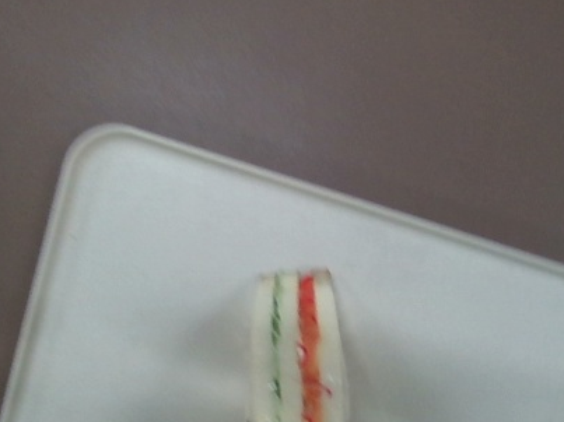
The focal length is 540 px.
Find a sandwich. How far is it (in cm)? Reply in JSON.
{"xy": [297, 389], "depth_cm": 29.8}
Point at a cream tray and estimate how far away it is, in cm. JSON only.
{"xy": [461, 333], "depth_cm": 35.8}
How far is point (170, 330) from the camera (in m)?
0.357
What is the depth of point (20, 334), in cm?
36.0
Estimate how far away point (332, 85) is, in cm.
34.0
